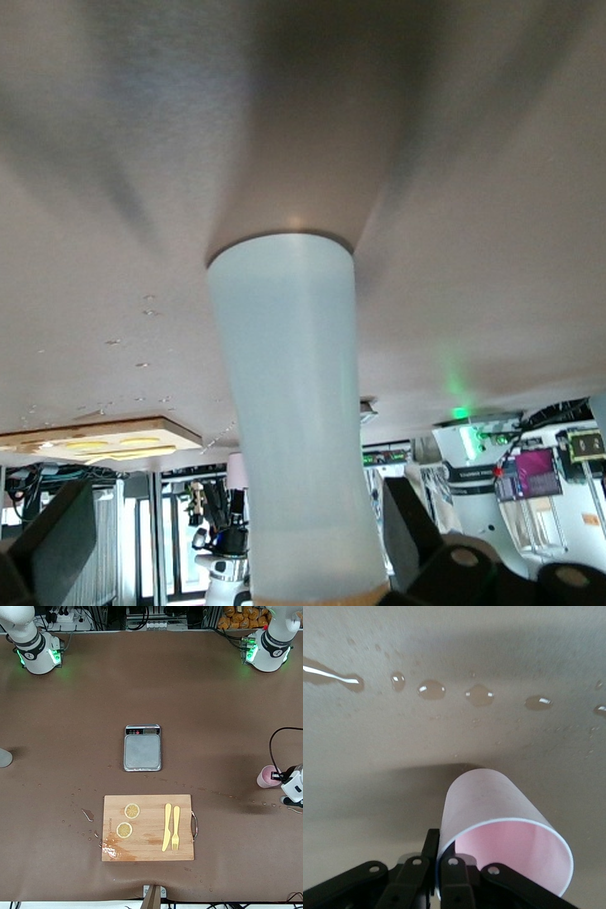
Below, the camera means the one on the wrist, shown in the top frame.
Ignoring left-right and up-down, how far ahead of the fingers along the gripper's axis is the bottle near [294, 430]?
Around 2.7 cm.
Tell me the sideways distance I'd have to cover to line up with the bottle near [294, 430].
Right by 2.0 cm.
